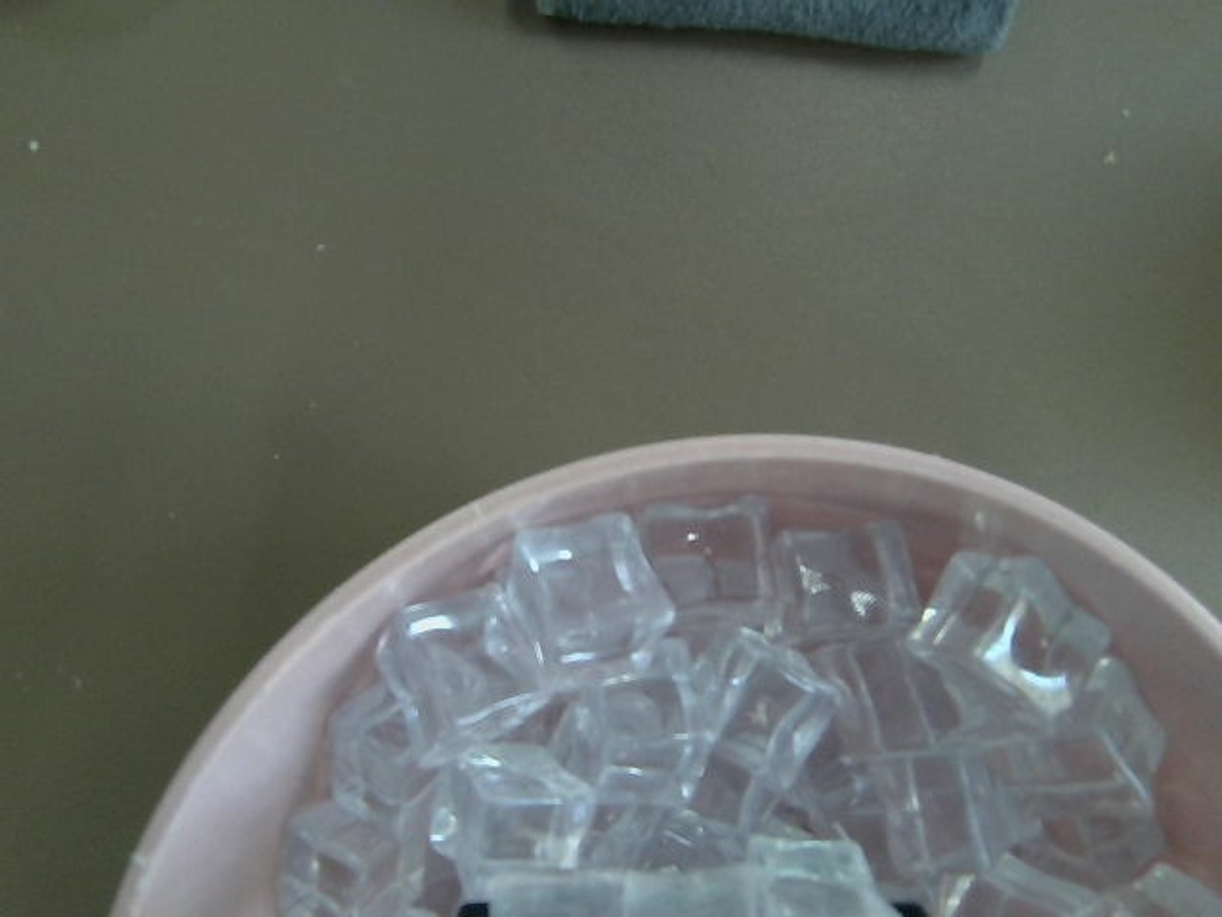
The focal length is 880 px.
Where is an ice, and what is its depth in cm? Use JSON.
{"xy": [592, 610], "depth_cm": 15.9}
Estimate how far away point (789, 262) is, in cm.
23.4
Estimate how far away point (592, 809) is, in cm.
16.4
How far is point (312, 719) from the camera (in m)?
0.155
